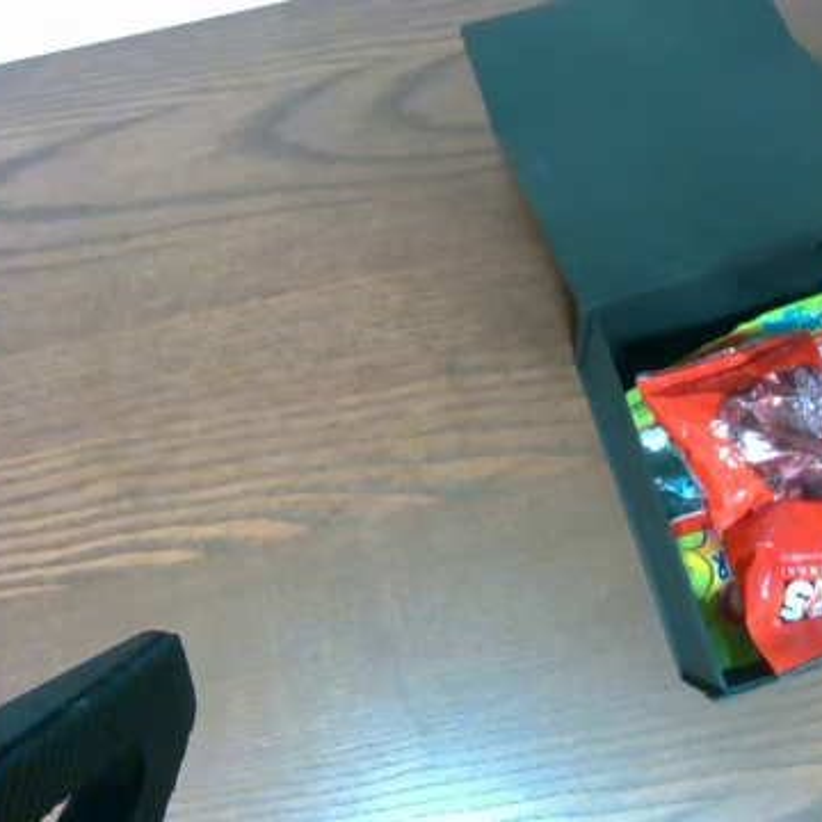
What's the move from fingertips to the box at (724, 181), per gripper axis?
(A) right by 106 mm / up by 9 mm / forward by 332 mm
(B) left by 106 mm / up by 9 mm / forward by 332 mm
(A) right by 106 mm / up by 9 mm / forward by 332 mm

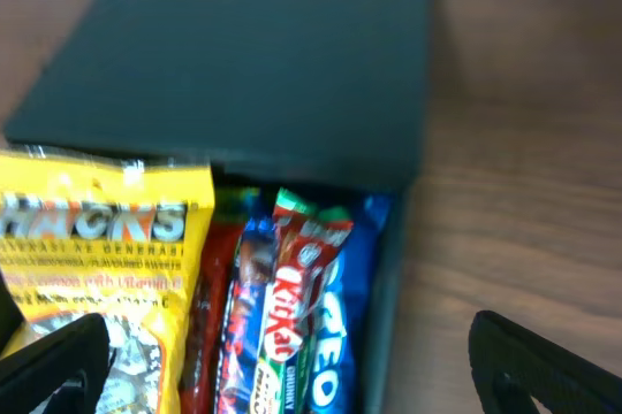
What's the move from fingertips to the container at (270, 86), per gripper axis?
(A) left by 7 mm / down by 49 mm / forward by 112 mm
(B) left by 7 mm / up by 49 mm / forward by 112 mm
(B) left by 7 mm / up by 49 mm / forward by 112 mm

